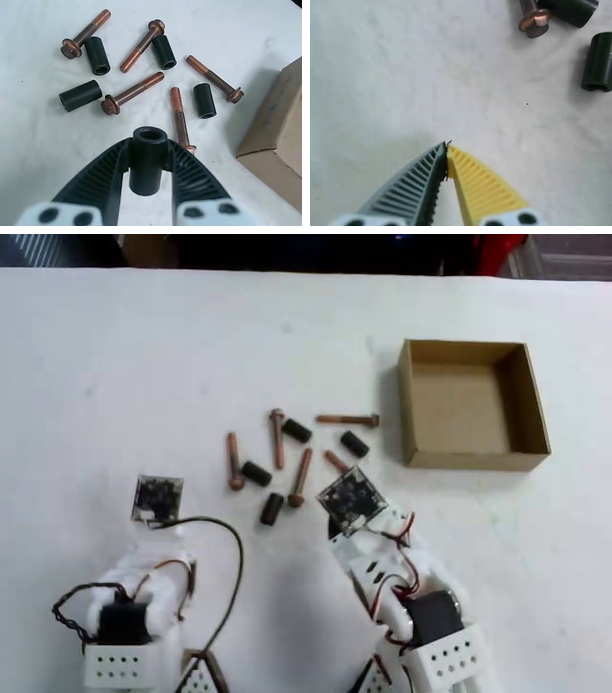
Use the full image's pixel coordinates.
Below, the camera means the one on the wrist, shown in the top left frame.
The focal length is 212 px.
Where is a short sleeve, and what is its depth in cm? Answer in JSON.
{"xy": [205, 100], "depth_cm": 22.0}
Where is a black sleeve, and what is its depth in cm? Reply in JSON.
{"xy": [148, 165], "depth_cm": 12.3}
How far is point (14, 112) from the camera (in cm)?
18.1
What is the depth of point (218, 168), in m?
0.21
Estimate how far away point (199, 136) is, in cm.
22.0
